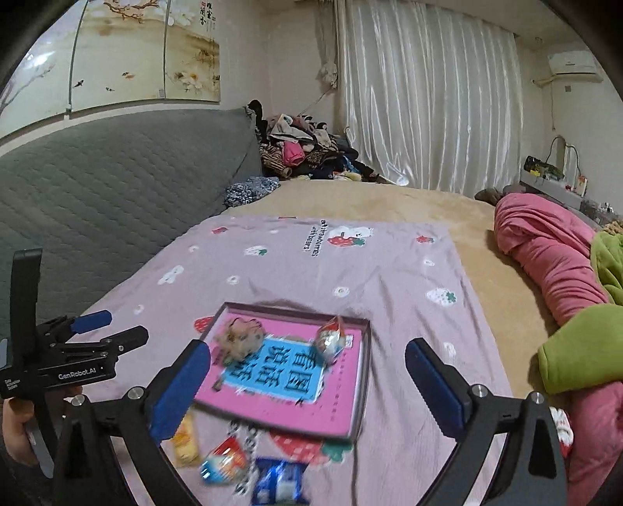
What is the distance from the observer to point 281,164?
161.1 centimetres

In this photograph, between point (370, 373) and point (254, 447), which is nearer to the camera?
point (254, 447)

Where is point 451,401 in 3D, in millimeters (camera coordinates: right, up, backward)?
(51, -47, -66)

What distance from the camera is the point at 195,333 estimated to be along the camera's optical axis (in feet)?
1.495

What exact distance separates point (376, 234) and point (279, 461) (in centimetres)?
71.4

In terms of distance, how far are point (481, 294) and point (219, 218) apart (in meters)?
0.998

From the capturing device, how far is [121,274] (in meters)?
0.649

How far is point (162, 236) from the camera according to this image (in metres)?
0.842

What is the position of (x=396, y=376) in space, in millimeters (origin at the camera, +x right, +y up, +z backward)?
(144, -173, -353)

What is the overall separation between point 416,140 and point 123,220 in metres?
2.465

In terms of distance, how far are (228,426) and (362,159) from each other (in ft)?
7.984

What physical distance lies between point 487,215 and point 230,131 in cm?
158.8

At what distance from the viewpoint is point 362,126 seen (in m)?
2.037

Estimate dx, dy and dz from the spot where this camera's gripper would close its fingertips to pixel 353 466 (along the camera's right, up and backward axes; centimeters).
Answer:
(5.8, -22.3, -10.9)

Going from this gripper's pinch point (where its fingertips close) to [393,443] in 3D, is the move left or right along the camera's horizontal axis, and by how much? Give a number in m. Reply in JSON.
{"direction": "right", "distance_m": 0.115}

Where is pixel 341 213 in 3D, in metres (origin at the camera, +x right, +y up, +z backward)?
(0.135, 0.250, -0.992)

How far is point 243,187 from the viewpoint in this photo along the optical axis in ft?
4.190

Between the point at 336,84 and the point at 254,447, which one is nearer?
the point at 254,447

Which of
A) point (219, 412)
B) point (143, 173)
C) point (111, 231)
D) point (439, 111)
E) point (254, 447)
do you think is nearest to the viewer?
point (254, 447)

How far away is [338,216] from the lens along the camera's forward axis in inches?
37.95

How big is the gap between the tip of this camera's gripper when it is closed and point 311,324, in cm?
34.3

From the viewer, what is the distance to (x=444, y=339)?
1.309ft

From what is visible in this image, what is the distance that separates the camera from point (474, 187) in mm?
2110

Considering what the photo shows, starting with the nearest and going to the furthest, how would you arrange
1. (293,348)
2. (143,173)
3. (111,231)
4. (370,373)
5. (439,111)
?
(370,373), (293,348), (111,231), (143,173), (439,111)

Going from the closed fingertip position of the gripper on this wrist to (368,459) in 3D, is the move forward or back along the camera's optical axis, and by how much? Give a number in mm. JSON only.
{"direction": "forward", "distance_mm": 109}

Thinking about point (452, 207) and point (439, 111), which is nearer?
point (452, 207)

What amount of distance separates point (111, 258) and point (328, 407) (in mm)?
799
